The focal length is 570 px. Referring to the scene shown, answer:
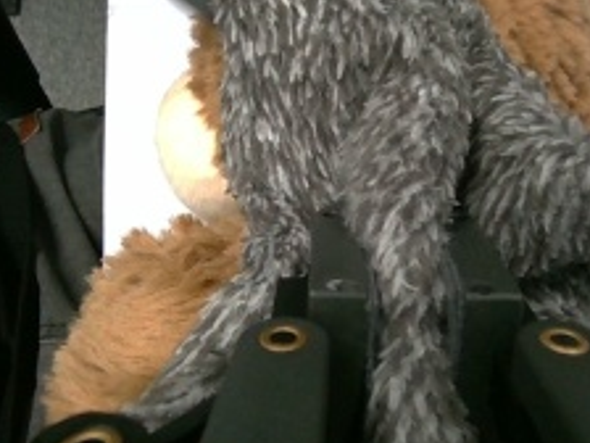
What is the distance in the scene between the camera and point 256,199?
0.097m

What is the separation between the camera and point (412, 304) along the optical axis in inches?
3.06

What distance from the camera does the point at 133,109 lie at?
0.258m

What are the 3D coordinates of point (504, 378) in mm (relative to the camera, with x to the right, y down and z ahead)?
(26, 20, 70)

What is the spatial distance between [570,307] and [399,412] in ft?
0.114

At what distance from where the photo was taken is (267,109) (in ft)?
0.312

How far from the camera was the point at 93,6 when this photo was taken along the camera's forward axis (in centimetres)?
118.1

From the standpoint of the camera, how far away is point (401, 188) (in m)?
0.083

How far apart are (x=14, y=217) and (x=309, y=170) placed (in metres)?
0.306

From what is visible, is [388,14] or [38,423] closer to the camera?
[388,14]

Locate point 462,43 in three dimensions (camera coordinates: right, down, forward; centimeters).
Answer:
(2.9, -3.1, 9.7)

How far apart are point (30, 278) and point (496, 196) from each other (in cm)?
30.1

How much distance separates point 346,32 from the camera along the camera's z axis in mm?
92

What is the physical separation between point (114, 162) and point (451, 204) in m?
0.194

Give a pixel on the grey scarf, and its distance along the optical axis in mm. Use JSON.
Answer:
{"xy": [367, 98], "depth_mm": 94}

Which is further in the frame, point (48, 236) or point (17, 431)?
point (48, 236)

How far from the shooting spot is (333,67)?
0.093 meters

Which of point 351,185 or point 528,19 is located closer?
point 351,185
